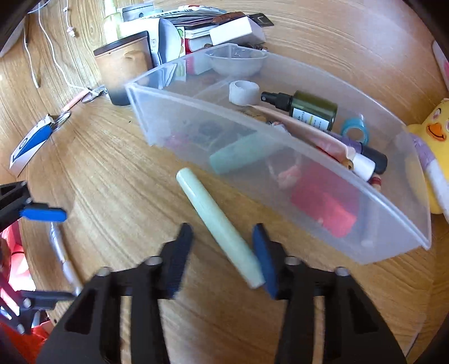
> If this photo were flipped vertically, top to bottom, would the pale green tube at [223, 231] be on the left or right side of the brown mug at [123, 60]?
Right
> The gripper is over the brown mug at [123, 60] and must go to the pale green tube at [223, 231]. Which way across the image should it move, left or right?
Right
